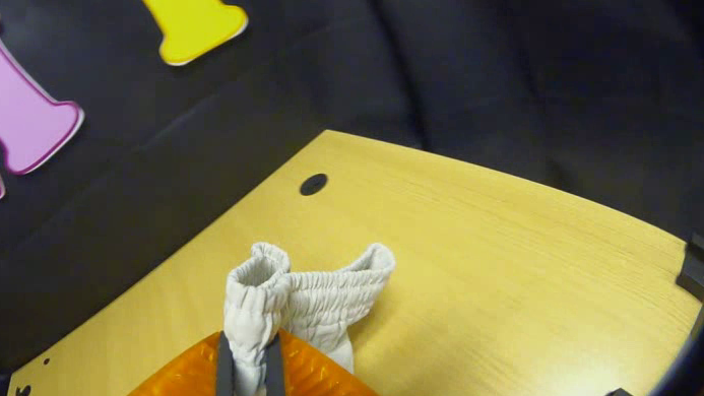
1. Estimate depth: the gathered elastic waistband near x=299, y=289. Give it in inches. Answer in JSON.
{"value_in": 6}
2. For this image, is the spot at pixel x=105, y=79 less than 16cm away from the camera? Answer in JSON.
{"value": false}
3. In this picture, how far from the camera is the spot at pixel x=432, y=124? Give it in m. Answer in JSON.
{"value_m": 0.72}
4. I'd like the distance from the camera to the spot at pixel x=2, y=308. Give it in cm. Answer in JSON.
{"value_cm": 31}
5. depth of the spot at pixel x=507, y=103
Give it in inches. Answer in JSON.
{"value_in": 23}
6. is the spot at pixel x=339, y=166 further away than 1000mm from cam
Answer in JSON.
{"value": false}
